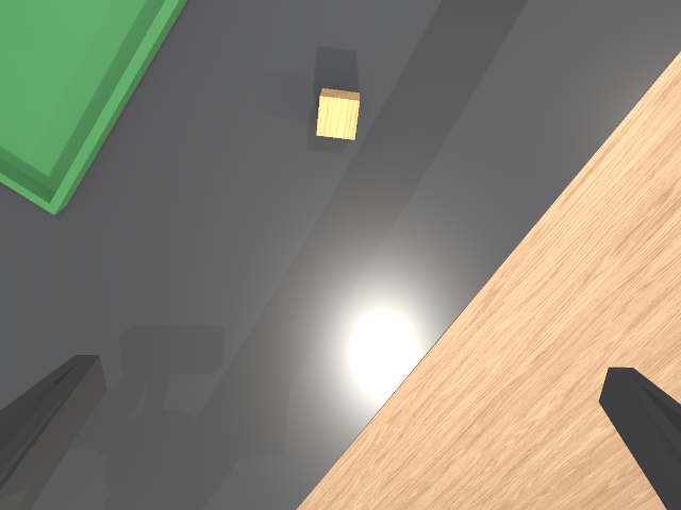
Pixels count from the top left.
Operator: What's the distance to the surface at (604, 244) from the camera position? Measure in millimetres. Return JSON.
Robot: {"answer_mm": 1403}
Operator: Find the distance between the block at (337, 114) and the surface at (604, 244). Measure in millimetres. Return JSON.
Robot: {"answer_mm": 1289}
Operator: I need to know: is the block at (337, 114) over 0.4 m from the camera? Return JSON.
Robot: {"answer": false}
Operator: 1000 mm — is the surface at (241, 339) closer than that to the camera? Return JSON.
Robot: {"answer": true}
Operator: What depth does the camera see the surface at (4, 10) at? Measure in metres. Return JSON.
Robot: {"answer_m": 0.33}
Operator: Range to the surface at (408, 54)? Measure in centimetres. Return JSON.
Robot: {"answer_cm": 34}
